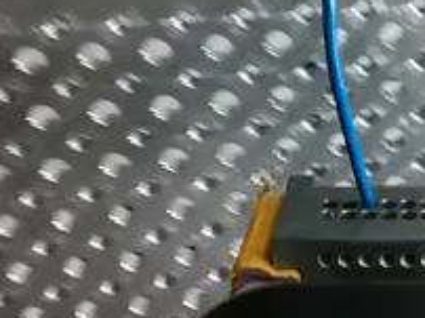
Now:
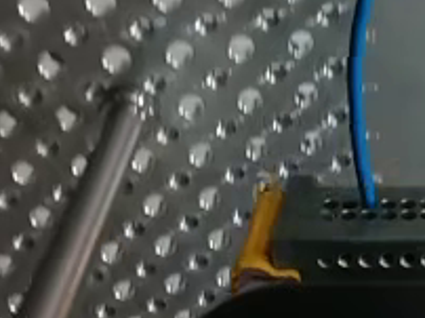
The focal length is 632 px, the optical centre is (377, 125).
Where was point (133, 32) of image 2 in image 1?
out of view
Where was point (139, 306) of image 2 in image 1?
out of view
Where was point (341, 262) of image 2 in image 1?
moved
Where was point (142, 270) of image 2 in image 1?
out of view
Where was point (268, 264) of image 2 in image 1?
on the gripper
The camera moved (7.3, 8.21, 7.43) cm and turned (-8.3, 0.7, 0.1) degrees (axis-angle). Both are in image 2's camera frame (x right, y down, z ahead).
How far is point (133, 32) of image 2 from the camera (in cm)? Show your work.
Match in image 1: out of view, so can't triangulate
Estimated depth ≈ 20.5 cm
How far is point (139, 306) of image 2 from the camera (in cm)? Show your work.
Match in image 1: out of view, so can't triangulate
Estimated depth ≈ 26.0 cm
